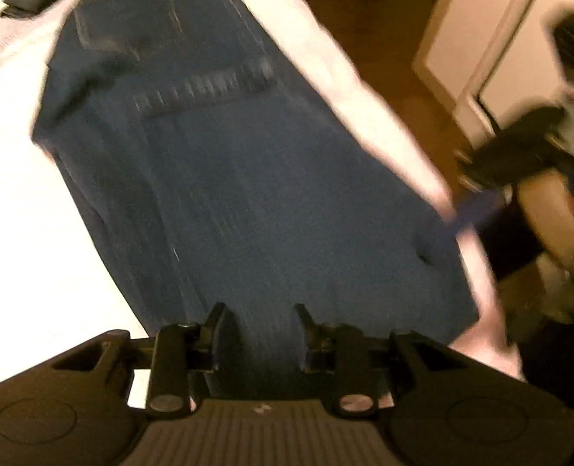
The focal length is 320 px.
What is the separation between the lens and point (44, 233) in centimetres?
18.6

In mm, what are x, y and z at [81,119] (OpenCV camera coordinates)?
(-177, -102, 228)

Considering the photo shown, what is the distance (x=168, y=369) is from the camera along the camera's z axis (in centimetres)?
7.3

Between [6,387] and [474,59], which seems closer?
[6,387]

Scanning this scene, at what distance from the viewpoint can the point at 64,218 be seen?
0.636 ft

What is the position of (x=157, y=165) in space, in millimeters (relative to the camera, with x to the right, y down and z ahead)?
(-95, -50, 221)

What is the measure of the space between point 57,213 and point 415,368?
0.793 feet

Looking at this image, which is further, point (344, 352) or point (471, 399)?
point (344, 352)

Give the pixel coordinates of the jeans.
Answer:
(227,166)

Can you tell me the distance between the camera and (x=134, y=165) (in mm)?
220

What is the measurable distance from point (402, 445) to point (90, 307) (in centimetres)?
19.1

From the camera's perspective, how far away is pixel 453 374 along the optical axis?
0.066 m

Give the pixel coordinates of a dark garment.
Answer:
[30,3]

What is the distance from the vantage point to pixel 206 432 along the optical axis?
1.98 inches

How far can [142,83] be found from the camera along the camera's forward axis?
0.241m

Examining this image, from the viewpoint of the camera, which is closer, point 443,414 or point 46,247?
point 443,414

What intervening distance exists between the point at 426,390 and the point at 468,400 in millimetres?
10

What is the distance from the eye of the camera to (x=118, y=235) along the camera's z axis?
188 millimetres

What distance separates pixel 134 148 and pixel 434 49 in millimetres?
1249
